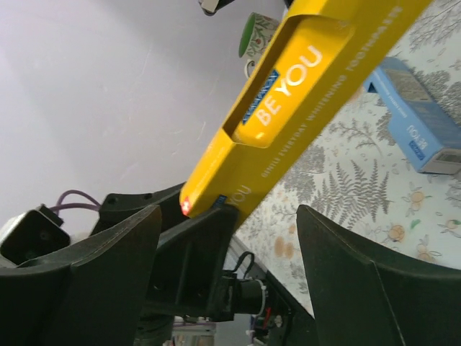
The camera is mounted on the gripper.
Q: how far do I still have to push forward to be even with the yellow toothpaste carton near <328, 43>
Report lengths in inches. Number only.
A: 1.3
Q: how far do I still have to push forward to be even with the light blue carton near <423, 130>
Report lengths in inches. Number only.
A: 4.3
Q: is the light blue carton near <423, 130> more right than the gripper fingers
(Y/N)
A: Y
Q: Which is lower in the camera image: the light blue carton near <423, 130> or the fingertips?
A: the fingertips
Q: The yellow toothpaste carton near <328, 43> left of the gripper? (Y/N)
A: N
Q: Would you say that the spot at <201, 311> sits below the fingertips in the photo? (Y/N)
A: Y
